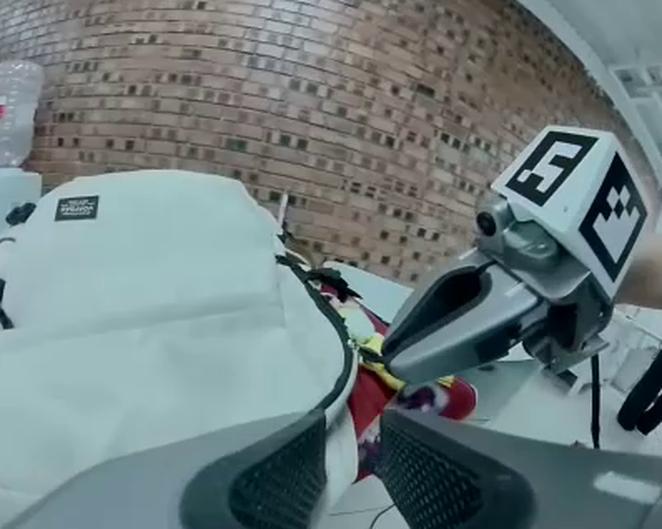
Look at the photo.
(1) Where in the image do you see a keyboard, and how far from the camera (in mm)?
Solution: keyboard not found
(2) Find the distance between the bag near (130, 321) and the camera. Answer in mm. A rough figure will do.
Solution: 148 millimetres
